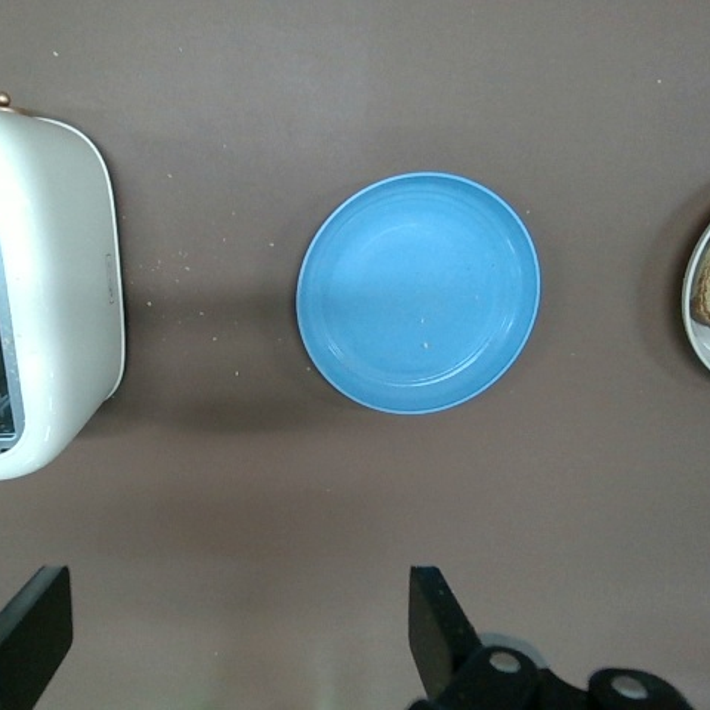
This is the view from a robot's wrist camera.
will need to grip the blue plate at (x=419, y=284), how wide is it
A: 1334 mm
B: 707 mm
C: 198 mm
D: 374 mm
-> C: 198 mm
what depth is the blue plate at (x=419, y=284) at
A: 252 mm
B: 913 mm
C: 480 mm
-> C: 480 mm
